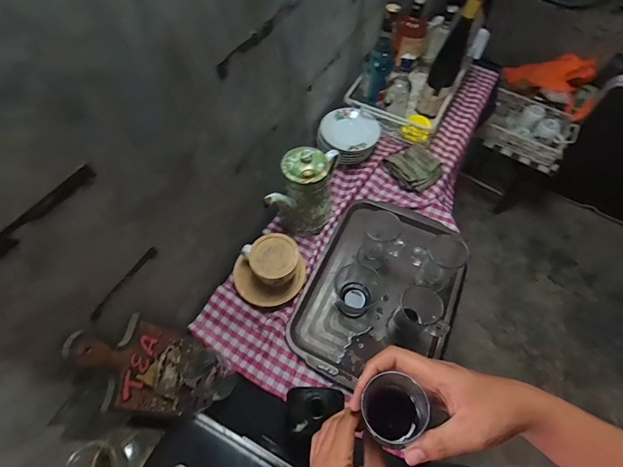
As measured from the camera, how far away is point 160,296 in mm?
602

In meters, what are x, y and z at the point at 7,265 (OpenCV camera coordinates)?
(-0.298, 0.032, 0.334)

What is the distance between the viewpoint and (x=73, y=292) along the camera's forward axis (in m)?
0.422

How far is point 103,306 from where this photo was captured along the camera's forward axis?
47.9cm

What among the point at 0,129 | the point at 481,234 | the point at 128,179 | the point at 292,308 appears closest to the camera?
the point at 0,129

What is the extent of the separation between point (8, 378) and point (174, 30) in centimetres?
44.1

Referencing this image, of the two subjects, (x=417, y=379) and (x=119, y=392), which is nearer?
(x=417, y=379)

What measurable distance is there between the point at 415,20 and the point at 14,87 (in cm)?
99.5

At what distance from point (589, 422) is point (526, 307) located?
1.397m

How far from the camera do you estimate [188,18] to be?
39.5cm

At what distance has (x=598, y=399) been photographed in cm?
135.2

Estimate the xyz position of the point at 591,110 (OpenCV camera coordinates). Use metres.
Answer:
(1.229, -0.541, 1.498)

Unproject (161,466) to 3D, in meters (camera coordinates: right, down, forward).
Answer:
(-0.171, 0.266, 0.388)

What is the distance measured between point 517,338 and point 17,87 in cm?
169.1

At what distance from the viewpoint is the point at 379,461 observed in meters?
0.311

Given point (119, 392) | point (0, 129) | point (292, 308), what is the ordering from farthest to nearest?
point (292, 308)
point (119, 392)
point (0, 129)

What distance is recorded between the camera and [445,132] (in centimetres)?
94.6

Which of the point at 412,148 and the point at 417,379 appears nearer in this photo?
the point at 417,379

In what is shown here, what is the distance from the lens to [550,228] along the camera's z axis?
1671mm

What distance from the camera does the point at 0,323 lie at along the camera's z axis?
353 millimetres

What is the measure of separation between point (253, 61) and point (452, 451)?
1.869ft

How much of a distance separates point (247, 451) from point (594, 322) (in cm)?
169.2
